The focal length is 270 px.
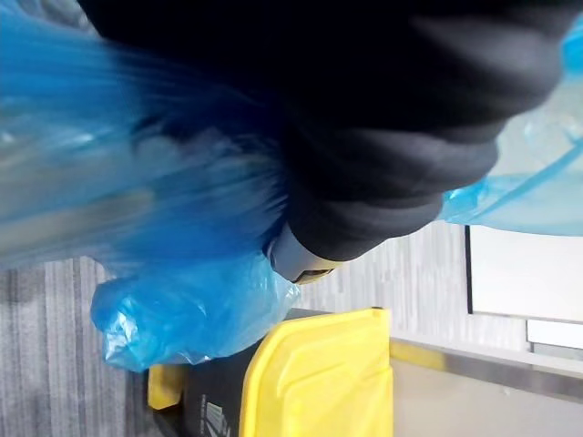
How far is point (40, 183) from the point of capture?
65 millimetres

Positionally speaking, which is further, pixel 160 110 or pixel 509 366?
pixel 509 366

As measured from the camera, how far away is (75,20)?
0.185 ft

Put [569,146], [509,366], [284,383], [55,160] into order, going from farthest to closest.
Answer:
1. [509,366]
2. [284,383]
3. [569,146]
4. [55,160]

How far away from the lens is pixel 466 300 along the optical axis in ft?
5.729

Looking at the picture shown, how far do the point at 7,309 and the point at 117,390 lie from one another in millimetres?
245

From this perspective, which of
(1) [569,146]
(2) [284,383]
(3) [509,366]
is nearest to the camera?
(1) [569,146]

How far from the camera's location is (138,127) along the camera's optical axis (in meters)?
0.066

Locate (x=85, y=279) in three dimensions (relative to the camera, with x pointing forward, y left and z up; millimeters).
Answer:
(519, 402, -97)

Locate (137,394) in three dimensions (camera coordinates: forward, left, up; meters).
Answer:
(0.569, 0.334, -0.347)

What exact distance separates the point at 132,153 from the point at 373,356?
1.443 feet

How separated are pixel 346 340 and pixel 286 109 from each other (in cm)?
37.1

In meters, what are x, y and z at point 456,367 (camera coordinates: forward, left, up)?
(0.458, -0.266, -0.234)

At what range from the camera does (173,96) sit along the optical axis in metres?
0.065

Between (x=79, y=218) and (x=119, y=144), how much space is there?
0.075 feet

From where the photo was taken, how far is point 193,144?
0.072m

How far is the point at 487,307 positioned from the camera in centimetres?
182.9

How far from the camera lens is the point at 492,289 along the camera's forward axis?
183.2cm

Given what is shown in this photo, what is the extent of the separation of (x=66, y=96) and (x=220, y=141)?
0.105 feet

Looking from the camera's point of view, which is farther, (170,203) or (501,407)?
(501,407)

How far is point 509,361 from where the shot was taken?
1.365 feet

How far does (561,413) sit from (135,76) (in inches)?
22.84

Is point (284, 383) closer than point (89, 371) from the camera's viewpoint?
Yes
